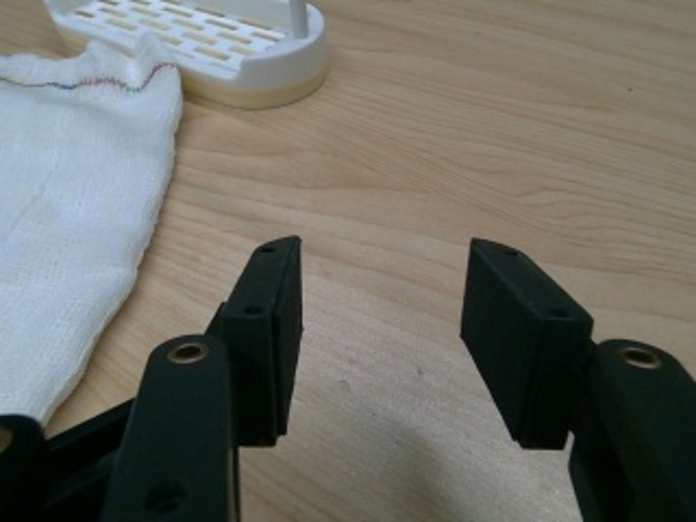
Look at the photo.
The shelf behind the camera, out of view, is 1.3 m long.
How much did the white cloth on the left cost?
Can't tell from the photo.
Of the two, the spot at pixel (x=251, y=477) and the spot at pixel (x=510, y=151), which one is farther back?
the spot at pixel (x=510, y=151)
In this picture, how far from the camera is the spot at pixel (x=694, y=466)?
about 50mm
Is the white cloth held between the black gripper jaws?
No, the white cloth is not between the gripper jaws.
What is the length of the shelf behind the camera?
The shelf behind the camera is 1.3 m long.
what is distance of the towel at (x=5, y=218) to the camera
about 171mm
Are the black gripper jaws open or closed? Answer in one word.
Open
